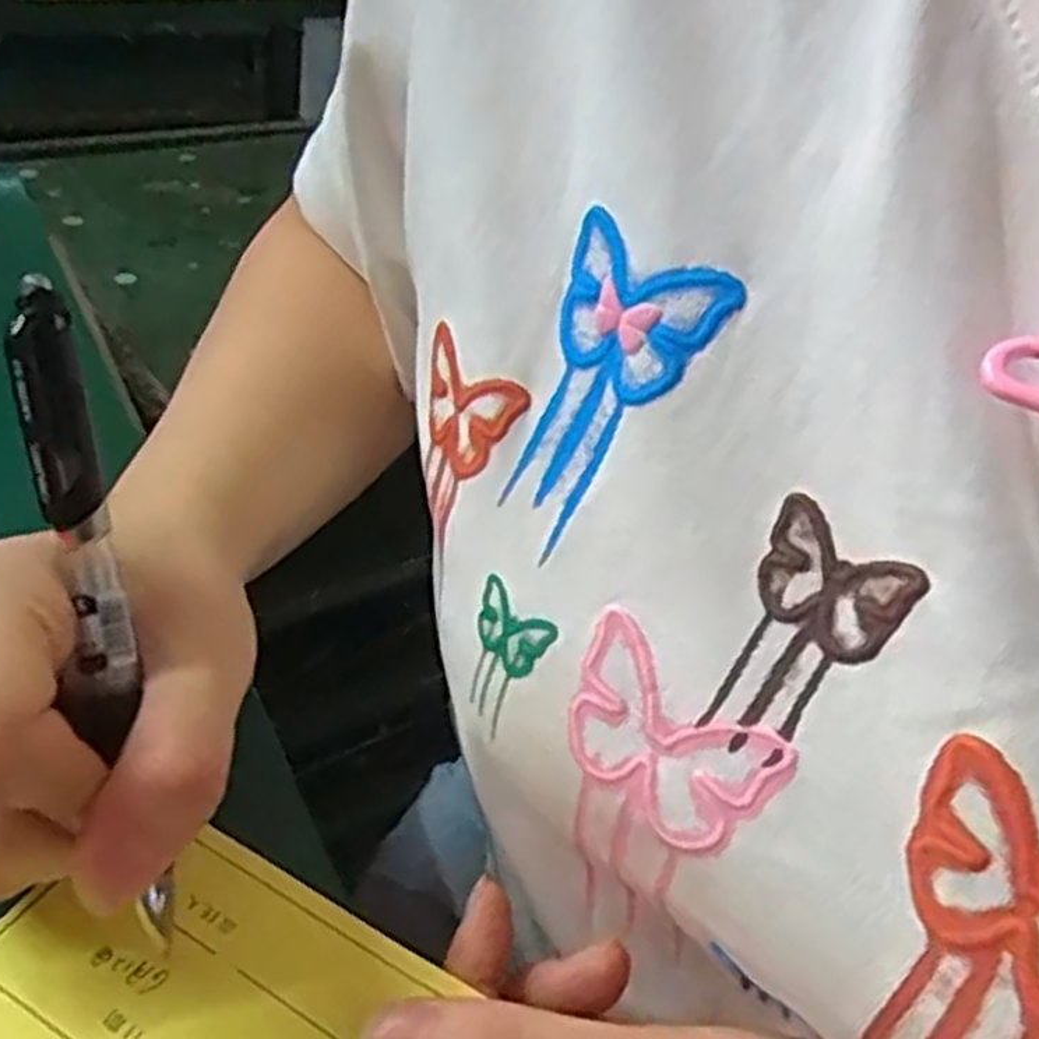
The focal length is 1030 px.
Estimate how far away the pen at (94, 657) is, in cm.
21.8
